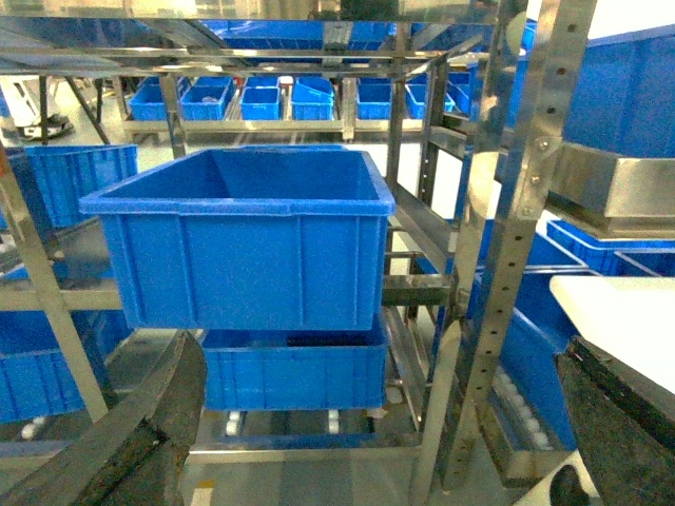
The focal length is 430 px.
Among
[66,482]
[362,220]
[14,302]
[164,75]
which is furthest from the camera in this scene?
[164,75]

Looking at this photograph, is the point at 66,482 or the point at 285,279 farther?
the point at 285,279

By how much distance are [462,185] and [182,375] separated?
0.630 meters

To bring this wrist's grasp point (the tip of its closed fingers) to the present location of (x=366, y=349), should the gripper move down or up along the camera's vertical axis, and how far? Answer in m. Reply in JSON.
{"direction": "down", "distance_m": 0.172}

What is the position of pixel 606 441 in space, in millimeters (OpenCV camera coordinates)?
(50, 35, 82)

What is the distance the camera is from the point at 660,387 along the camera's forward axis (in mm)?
81

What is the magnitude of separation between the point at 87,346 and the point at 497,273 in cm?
72.8

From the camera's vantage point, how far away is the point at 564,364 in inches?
3.89

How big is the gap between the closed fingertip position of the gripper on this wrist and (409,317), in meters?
1.431

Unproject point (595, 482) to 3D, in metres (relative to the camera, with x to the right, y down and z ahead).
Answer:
(0.050, 0.045, 0.086)

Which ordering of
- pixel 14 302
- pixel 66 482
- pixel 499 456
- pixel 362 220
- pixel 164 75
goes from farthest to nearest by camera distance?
pixel 164 75 → pixel 499 456 → pixel 14 302 → pixel 362 220 → pixel 66 482

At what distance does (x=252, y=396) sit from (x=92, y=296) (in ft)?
1.423

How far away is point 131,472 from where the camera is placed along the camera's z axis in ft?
0.249

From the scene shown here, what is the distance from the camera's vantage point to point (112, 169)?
1155mm

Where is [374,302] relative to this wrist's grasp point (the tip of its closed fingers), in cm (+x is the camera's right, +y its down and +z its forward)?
(2.6, 2.9, 44.9)

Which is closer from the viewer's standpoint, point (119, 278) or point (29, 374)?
point (119, 278)

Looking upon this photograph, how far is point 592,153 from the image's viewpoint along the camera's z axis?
0.540 m

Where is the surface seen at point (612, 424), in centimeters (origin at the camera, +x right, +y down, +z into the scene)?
(5.0, 3.1, 8.0)

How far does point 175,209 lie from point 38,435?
1.081m

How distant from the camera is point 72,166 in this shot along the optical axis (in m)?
0.974

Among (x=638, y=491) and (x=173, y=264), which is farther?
(x=173, y=264)

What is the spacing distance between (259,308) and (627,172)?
46.9 centimetres

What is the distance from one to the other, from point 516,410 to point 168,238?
0.792 meters

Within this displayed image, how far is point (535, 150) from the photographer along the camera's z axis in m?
0.619

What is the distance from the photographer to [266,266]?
50.4cm

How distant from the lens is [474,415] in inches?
36.57

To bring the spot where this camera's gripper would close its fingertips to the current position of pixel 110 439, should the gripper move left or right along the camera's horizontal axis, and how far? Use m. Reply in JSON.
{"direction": "left", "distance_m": 0.050}
